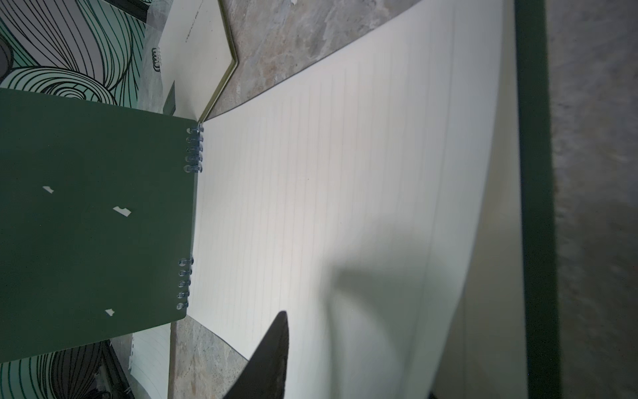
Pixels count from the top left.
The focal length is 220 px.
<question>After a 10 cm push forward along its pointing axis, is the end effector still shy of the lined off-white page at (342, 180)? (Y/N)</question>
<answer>N</answer>
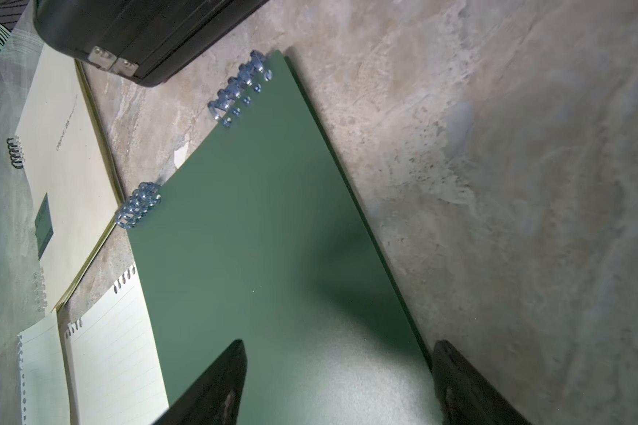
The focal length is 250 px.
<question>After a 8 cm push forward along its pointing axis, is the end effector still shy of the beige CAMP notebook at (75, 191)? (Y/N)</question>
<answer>Y</answer>
